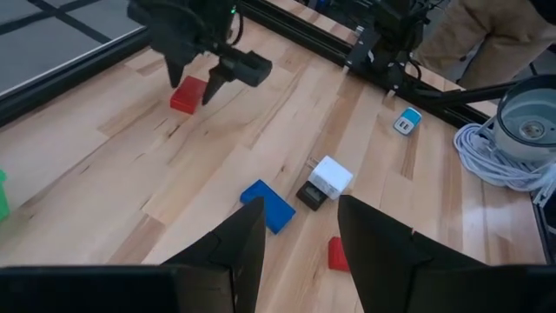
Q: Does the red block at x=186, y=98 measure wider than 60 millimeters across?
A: No.
